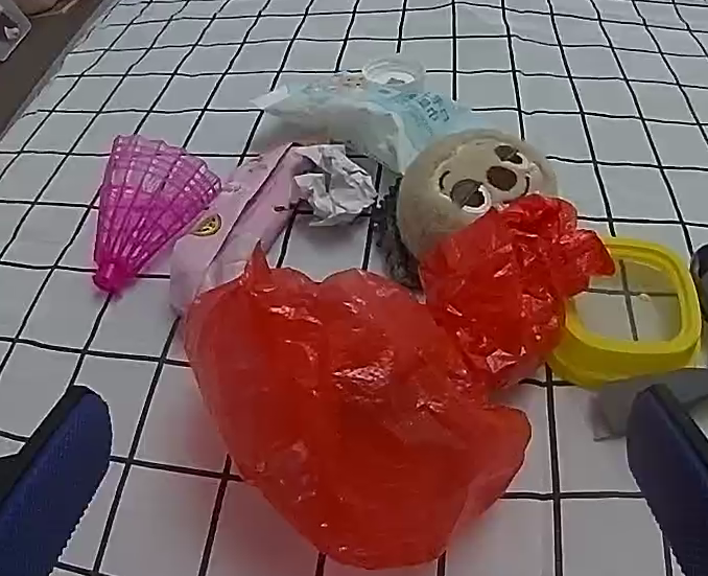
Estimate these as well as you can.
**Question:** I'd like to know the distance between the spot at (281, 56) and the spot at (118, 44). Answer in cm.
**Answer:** Roughly 15.1 cm in a straight line.

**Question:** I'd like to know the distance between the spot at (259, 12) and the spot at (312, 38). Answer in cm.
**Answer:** Roughly 7.8 cm in a straight line.

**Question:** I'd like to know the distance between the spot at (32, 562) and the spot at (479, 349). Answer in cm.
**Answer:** Roughly 15.5 cm in a straight line.

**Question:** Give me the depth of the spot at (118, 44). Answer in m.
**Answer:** About 0.469 m.

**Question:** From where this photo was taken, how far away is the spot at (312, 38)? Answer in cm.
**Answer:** Estimated at 44.2 cm.

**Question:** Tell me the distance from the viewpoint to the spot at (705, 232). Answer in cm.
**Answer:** 28.3 cm from the camera.

